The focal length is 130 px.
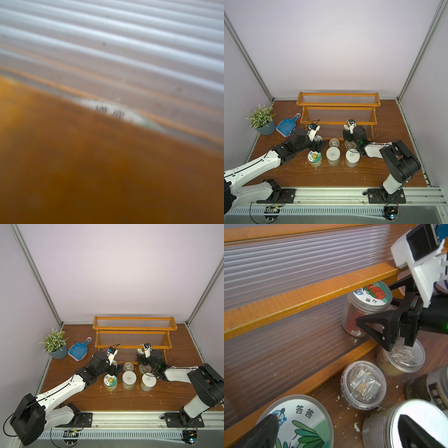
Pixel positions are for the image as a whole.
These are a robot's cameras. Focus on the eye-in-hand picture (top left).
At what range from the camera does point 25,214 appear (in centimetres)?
7.9

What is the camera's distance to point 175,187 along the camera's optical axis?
0.082 m

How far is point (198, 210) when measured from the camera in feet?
0.216

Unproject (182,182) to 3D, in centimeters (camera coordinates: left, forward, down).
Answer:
(-7.4, 14.8, 7.1)

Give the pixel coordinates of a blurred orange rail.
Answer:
(48, 164)

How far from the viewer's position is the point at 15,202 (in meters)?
0.071

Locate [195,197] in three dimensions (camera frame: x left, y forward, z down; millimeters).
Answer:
(-84, 142, 82)

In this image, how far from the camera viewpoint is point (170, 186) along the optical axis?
0.087 metres

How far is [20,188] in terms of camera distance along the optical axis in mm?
109

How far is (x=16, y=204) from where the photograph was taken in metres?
0.073

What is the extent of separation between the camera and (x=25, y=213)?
0.079 metres

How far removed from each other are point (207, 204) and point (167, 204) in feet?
0.141
